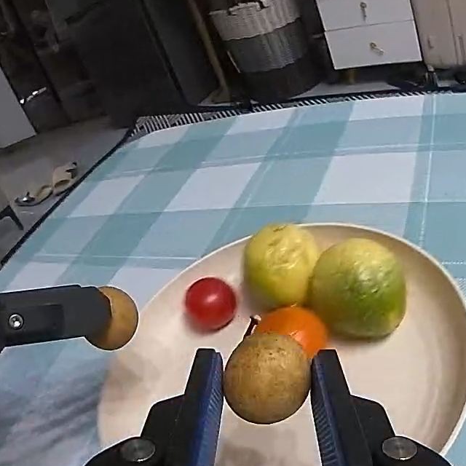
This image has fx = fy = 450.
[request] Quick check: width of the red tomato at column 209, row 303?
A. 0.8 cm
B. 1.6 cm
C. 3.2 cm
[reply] C
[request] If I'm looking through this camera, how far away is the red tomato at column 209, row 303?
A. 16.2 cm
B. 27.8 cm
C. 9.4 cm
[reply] B
